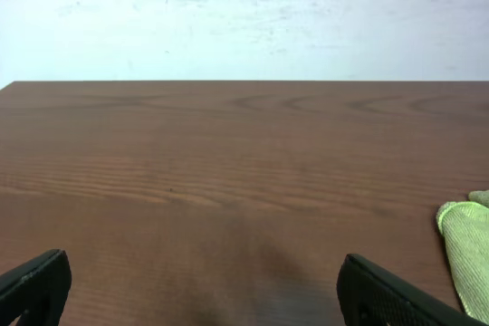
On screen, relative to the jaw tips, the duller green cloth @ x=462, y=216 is higher.
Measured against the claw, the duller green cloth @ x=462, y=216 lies right.
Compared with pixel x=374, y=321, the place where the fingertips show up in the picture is higher.
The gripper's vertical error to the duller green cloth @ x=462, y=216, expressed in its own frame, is 93 mm down.
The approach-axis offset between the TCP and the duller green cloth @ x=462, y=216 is 154 mm.
